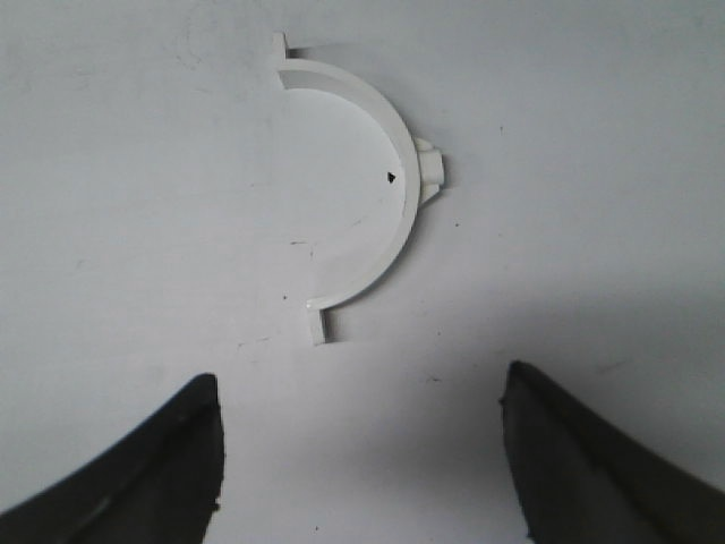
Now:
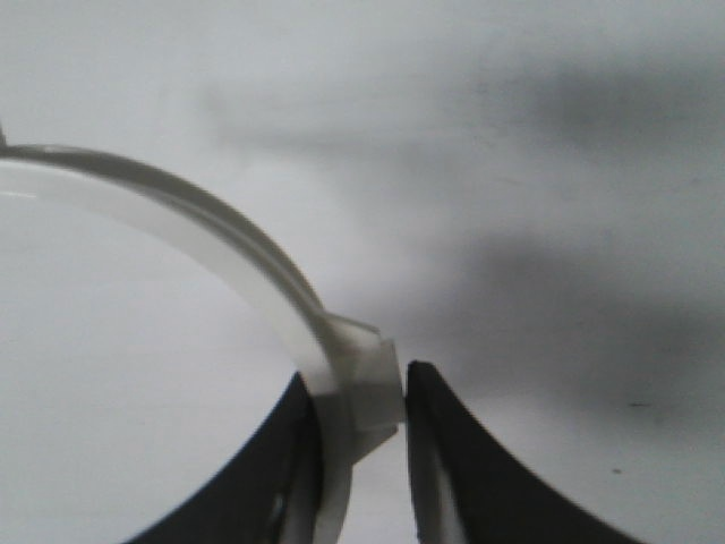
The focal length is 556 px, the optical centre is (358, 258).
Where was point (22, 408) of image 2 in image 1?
out of view
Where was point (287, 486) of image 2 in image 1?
on the gripper
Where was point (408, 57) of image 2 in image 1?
[141, 21]
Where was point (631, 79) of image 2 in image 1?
[278, 31]
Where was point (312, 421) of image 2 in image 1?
on the gripper
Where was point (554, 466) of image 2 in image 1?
[250, 299]
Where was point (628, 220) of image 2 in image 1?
[286, 116]
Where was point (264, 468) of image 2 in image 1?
on the gripper
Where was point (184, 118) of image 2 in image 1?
out of view
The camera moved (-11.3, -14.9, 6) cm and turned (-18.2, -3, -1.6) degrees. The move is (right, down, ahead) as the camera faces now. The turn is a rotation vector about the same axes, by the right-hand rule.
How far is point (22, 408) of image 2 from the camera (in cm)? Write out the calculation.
In image 1: out of view, so can't triangulate
Depth ≈ 23.0 cm
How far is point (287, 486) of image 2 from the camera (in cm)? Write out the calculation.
In image 1: it moves with the camera, so can't triangulate
Depth ≈ 7.3 cm
